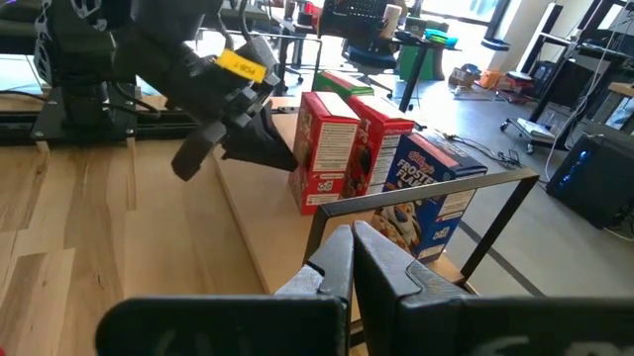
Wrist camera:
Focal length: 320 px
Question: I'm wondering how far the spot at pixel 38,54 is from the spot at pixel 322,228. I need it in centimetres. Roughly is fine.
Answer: ~47 centimetres

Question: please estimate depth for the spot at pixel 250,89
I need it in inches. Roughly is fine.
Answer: ~13 inches

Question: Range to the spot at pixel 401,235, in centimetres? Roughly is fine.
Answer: ~33 centimetres

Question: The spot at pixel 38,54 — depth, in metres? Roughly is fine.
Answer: ~0.41 metres

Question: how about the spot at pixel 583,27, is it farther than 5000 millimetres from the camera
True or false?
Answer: false

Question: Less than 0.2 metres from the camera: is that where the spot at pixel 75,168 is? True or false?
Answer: false

